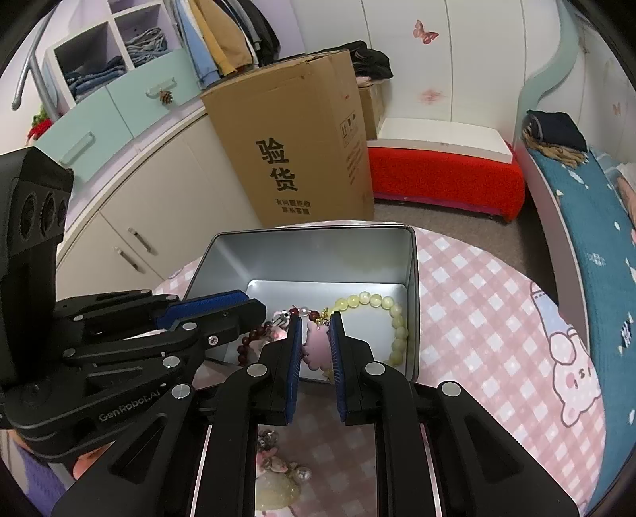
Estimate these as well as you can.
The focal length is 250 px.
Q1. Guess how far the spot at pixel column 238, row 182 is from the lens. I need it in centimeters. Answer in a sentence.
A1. The distance between the lens and the spot at pixel column 238, row 182 is 95.4 centimeters.

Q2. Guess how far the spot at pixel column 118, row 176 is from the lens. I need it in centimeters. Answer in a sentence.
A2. The distance between the lens and the spot at pixel column 118, row 176 is 51.7 centimeters.

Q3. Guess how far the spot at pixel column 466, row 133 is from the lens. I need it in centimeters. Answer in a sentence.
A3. The distance between the lens and the spot at pixel column 466, row 133 is 89.3 centimeters.

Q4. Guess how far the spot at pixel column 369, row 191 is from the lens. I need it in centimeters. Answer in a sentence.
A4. The distance between the lens and the spot at pixel column 369, row 191 is 107.9 centimeters.

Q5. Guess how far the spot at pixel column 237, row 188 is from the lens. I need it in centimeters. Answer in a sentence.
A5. The distance between the lens and the spot at pixel column 237, row 188 is 95.6 centimeters.

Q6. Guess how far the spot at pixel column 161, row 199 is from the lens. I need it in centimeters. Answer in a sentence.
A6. The distance between the lens and the spot at pixel column 161, row 199 is 65.5 centimeters.

